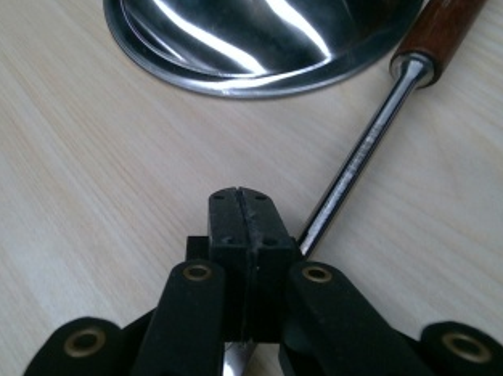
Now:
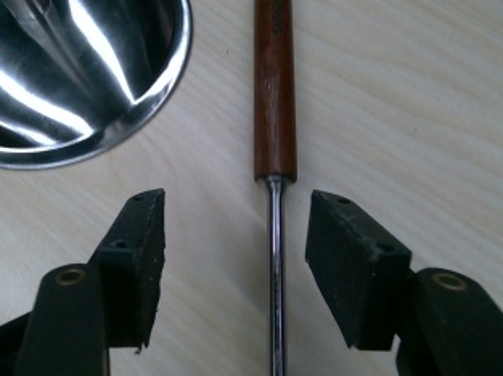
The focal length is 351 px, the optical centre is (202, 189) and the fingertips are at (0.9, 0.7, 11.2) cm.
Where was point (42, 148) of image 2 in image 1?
[262, 75]
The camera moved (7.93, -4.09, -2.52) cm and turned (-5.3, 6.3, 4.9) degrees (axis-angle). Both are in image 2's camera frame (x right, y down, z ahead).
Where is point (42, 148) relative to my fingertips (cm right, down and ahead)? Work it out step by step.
Same point in image 1: (262, 75)
Lens distortion: small
Without the rotation = (262, 75) rotated by (5.3, -6.3, -4.9) degrees = (213, 36)
Disparity in x = 213 - 42 = 171 px
Pixels from centre = 213 - 202 = 11 px
Depth = (focal length * move right - pixels from centre * move ahead) / disparity = (351 * 7.93 - 11 * (-2.52)) / 171 = (2783.43 - (-27.72)) / 171 = 2811.15 / 171 = 16.4 cm
Right of the camera = (x - centre x) * depth / focal length = (42 - 202) * 16.4 / 351 = -7.5 cm
Down from the camera = (y - centre y) * depth / focal length = (148 - 189) * 16.4 / 351 = -1.9 cm
Offset = (right, down, depth) - fingertips = (-7.5, -1.9, 16.4) - (0.9, 0.7, 11.2) = (-8.4, -2.6, 5.2) cm
Is that point where the fingertips would close? no
